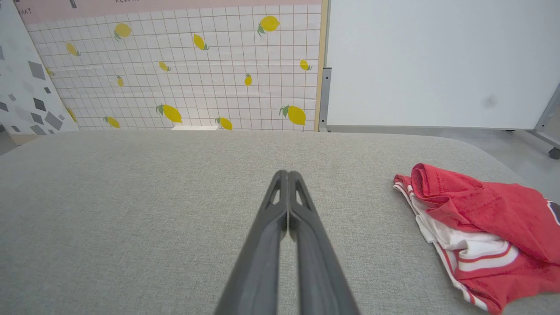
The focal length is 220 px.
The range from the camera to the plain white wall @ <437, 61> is 94.0 cm.
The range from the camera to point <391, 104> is 106.3 cm.
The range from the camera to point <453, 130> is 111.9 cm.
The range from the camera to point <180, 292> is 19.6 cm.
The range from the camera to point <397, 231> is 24.4 cm.
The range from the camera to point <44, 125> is 113.4 cm.
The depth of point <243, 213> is 26.7 cm.
